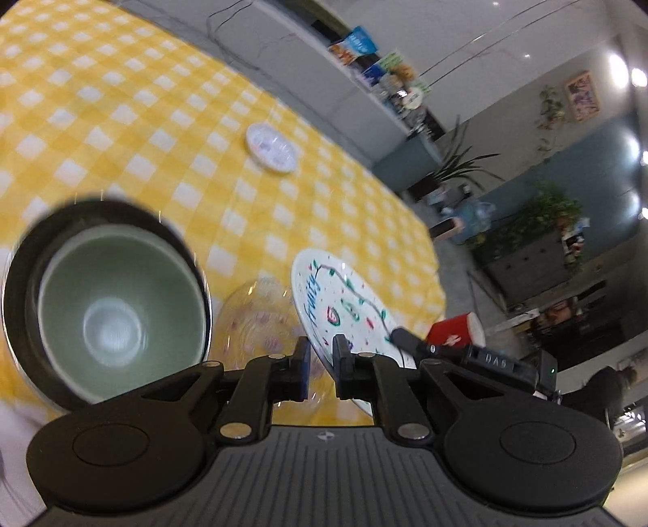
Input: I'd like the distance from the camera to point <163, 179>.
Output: 25.6 centimetres
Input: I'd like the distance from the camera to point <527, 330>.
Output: 326.3 centimetres
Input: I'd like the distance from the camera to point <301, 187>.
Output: 41.7 centimetres
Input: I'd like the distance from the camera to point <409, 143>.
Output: 153.8 centimetres
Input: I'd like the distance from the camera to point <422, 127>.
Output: 169.4 centimetres
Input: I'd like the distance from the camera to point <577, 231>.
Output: 212.6 centimetres
